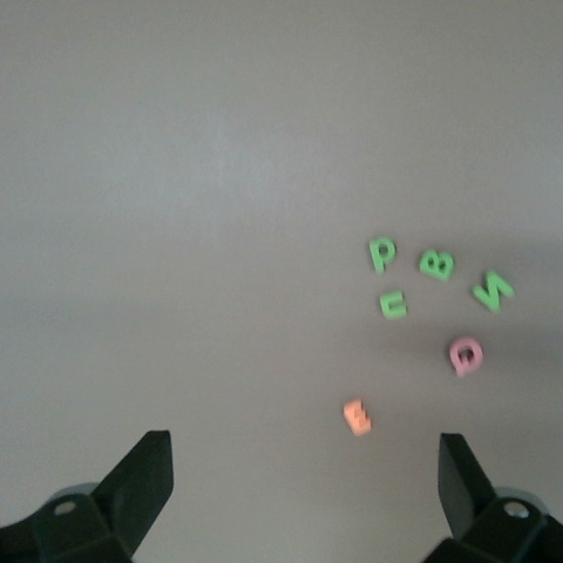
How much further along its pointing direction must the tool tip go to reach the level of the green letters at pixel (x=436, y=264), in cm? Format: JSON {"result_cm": 30.5}
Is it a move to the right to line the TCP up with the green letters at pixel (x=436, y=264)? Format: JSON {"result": true}
